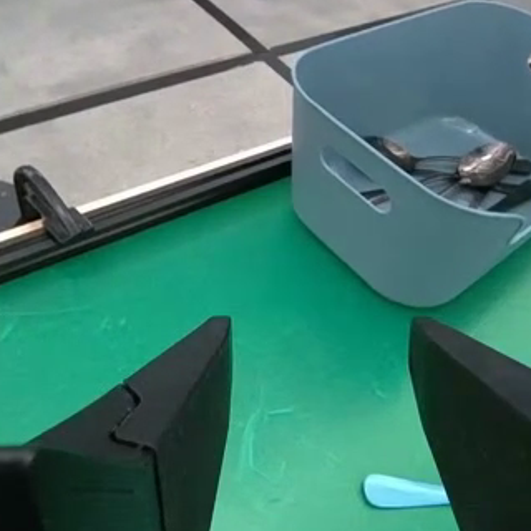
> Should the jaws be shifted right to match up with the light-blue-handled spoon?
Yes.
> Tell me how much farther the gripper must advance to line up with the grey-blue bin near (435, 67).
16.2 in.
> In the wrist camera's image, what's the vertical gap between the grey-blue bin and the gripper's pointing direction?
1.7 in up.
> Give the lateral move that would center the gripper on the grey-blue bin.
5.3 in to the right.
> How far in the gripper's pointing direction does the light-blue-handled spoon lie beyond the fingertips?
5.2 in.
